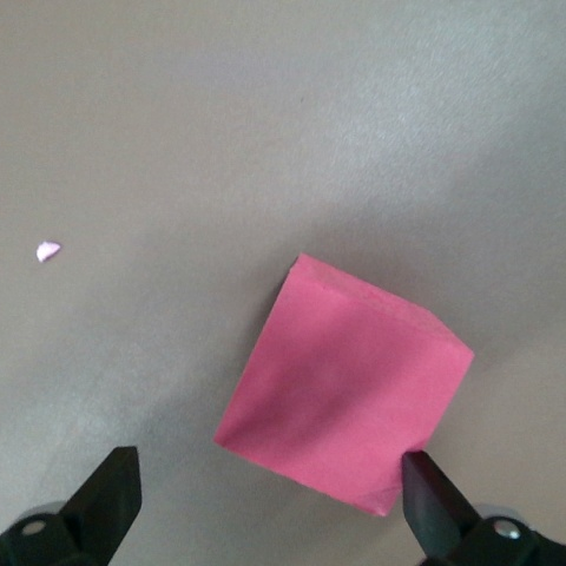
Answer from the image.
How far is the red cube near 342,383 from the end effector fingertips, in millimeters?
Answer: approximately 47mm
